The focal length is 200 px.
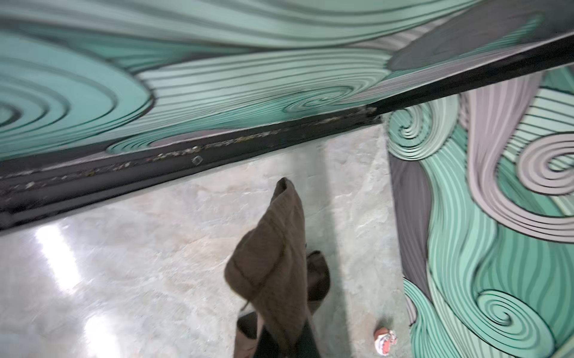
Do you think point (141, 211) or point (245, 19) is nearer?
point (245, 19)

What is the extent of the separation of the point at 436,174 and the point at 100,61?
541 mm

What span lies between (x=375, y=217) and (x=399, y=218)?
97mm

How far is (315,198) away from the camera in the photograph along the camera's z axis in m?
0.397

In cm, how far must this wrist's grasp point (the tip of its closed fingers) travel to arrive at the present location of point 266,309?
1.8

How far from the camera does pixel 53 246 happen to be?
0.760 ft

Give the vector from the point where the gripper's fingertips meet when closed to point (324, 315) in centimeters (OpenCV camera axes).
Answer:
(8.9, 21.2, 33.5)

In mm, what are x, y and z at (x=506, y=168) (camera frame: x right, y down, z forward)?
(383, -25, 344)

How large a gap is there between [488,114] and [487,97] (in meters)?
0.027

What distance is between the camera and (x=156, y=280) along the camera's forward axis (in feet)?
0.924

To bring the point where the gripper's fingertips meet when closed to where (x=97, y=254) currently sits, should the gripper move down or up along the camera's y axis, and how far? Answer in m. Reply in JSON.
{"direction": "down", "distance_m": 0.031}

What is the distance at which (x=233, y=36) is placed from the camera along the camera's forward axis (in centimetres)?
9.0

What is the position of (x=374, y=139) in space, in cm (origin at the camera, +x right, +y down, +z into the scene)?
(21.1, -9.4, 46.3)

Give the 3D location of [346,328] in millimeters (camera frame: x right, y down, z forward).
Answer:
(146, 311, 462)

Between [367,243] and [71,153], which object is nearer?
[71,153]

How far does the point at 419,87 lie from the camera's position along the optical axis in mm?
393

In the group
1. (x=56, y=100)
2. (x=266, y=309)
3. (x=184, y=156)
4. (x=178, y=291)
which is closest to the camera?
(x=266, y=309)

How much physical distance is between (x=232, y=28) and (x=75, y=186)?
32.9 cm

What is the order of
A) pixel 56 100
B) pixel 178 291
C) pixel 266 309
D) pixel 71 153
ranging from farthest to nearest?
1. pixel 178 291
2. pixel 71 153
3. pixel 56 100
4. pixel 266 309

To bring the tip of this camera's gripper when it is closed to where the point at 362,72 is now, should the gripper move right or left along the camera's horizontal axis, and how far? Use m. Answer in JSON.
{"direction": "right", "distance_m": 0.079}

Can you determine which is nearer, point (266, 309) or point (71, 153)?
point (266, 309)

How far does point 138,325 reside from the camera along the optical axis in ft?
0.905

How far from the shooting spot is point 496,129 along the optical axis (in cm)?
34.1

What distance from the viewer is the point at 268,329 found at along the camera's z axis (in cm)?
6.8

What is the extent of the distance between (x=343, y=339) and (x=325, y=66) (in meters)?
0.528

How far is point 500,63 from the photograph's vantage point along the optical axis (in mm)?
296

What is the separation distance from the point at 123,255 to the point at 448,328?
0.727m
